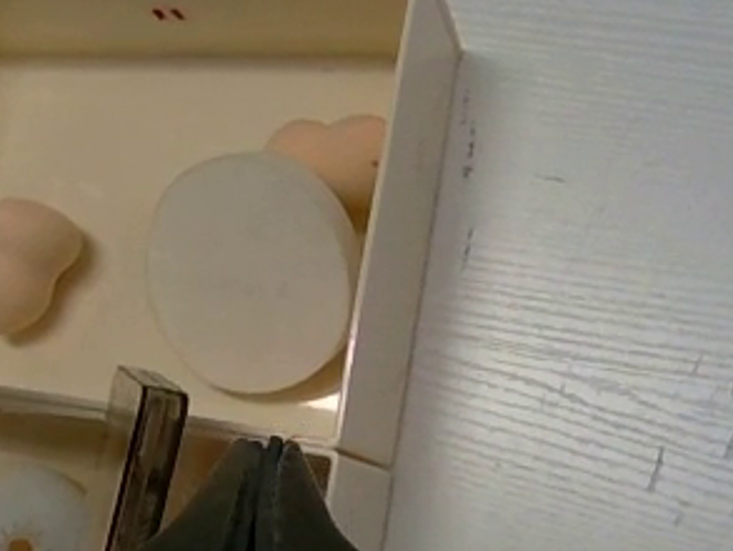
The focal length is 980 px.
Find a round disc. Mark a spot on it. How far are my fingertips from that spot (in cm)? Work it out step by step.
Where the fingertips would meet: pixel (266, 464), depth: about 14.9 cm
Round disc: pixel (253, 241), depth: about 34.7 cm
Forward = object depth - fingertip depth = 34.7 - 14.9 = 19.8 cm
Right of the fingertips: about -1.3 cm
Down from the fingertips: about -5.7 cm
Straight-line distance = sqrt(forward^2 + right^2 + down^2) = sqrt(19.8^2 + (-1.3)^2 + (-5.7)^2) = 20.6 cm
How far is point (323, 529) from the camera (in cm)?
10.6
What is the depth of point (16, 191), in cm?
43.1
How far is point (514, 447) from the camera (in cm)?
34.3
